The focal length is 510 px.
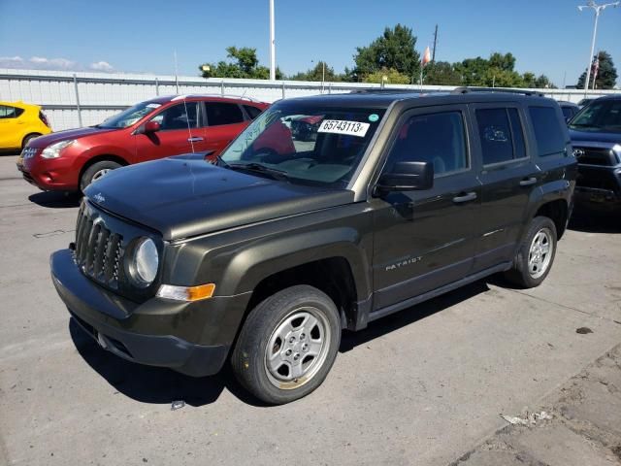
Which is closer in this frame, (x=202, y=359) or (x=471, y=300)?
(x=202, y=359)

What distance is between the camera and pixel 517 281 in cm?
521

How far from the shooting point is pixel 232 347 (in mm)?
3039

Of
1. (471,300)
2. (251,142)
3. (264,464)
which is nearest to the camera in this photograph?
(264,464)

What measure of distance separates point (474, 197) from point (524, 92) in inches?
72.8

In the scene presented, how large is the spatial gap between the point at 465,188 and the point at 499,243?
847mm

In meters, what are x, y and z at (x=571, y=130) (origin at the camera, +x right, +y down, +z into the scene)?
(4.36, -1.71, 8.54)

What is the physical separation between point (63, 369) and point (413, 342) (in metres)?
2.58

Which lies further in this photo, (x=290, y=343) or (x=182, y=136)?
(x=182, y=136)

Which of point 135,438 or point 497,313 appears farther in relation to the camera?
point 497,313

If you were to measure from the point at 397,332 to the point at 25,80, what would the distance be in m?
18.2

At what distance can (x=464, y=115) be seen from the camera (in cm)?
408

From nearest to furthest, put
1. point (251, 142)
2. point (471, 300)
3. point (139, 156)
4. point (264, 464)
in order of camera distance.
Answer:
point (264, 464) → point (251, 142) → point (471, 300) → point (139, 156)

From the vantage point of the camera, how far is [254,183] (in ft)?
11.1

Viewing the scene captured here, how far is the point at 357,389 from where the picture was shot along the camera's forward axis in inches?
134

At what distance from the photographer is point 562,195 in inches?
205

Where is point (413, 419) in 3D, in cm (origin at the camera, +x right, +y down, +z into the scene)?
(62, 113, 309)

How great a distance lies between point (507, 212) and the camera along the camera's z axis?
4.51 m

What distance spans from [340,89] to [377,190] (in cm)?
2189

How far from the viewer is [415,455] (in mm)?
2781

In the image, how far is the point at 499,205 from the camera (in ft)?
14.3

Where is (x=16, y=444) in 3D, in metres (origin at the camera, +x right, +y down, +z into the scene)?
(-1.59, 1.14, 2.77)

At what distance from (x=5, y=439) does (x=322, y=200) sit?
2.23m
